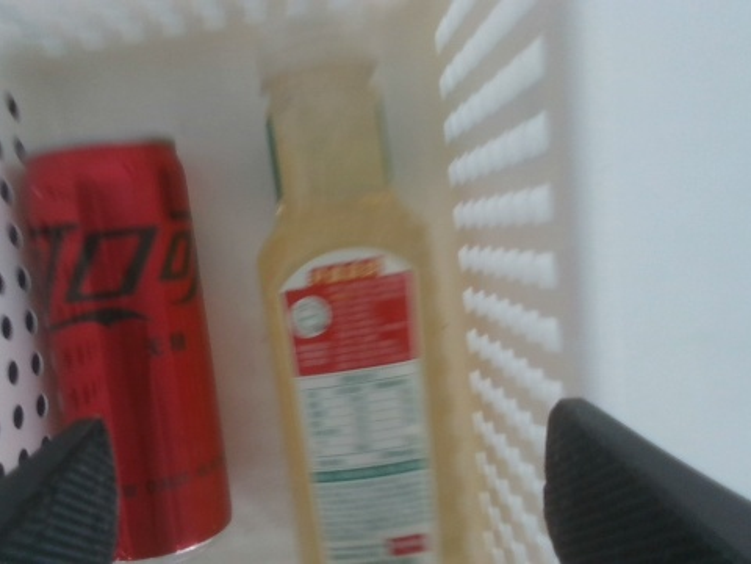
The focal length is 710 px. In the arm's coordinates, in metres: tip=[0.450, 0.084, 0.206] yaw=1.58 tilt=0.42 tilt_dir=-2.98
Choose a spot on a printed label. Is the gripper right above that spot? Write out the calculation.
Printed label: at (360, 345)
Spot straight below the gripper: (354, 389)
Gap right in the picture ≈ 0.003 m
Gap up in the picture ≈ 0.013 m
Picture right, in the arm's axes = (cos(yaw), sin(yaw)) = (cos(1.58), sin(1.58)) = (-0.009, 1.000)
Picture up, in the arm's axes = (-sin(yaw), cos(yaw)) = (-1.000, -0.009)
Move = gap right × picture right + gap up × picture up = 0.003 × (-0.009, 1.000) + 0.013 × (-1.000, -0.009) = (-0.013, 0.003) m
New position = tip + move = (0.450, 0.084) + (-0.013, 0.003) = (0.437, 0.087) m
Distance to move = √((-0.013)² + 0.003²) = 0.013 m
Lined up (within 0.02 m)? 0.013 < 0.02, so yes
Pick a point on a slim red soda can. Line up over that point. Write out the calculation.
Slim red soda can: at (133, 336)
Spot straight below the gripper: (354, 389)
Gap right in the picture ≈ -0.069 m
Gap up in the picture ≈ 0.018 m
Picture right, in the arm's axes = (cos(yaw), sin(yaw)) = (cos(1.58), sin(1.58)) = (-0.009, 1.000)
Picture up, in the arm's axes = (-sin(yaw), cos(yaw)) = (-1.000, -0.009)
Move = gap right × picture right + gap up × picture up = -0.069 × (-0.009, 1.000) + 0.018 × (-1.000, -0.009) = (-0.017, -0.069) m
New position = tip + move = (0.450, 0.084) + (-0.017, -0.069) = (0.433, 0.015) m
Distance to move = √((-0.017)² + (-0.069)²) = 0.071 m
Lined up to begin with (within 0.02 m)? 0.071 ≥ 0.02, so no
